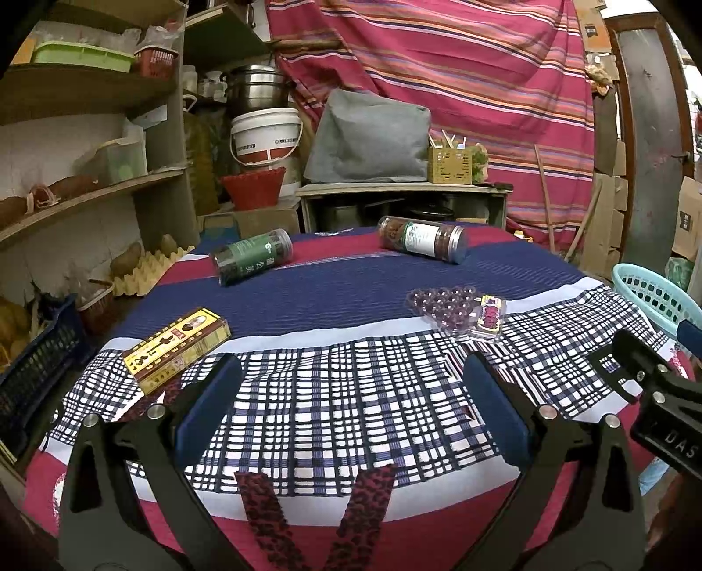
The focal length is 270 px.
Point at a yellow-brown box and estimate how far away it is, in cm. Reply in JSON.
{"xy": [178, 349], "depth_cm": 21.5}
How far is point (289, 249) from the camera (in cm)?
43.3
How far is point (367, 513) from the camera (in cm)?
10.8
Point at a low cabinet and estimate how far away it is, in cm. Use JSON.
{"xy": [404, 207], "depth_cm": 99.4}
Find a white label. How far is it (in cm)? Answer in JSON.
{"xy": [422, 240], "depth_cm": 40.3}
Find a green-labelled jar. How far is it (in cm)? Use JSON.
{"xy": [252, 256], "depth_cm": 39.1}
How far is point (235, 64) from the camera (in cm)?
91.2
